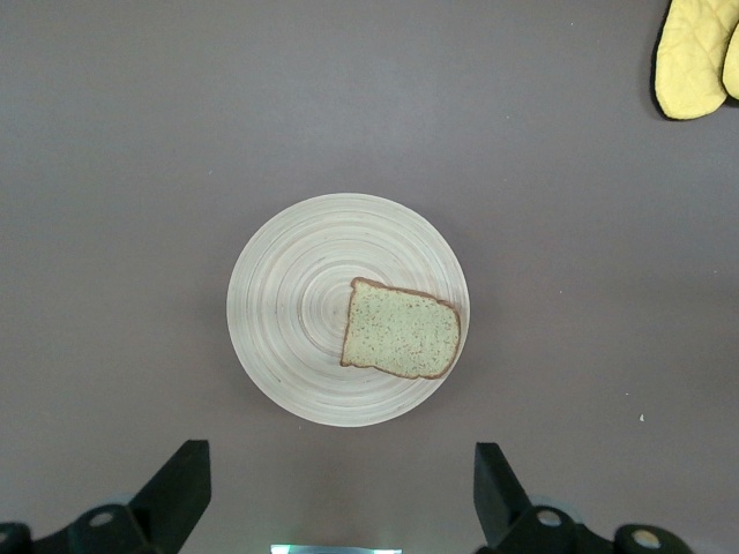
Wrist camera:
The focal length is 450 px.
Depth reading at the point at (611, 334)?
23.6 inches
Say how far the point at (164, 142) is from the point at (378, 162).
10.3 inches
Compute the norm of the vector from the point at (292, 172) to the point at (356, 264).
5.5 inches
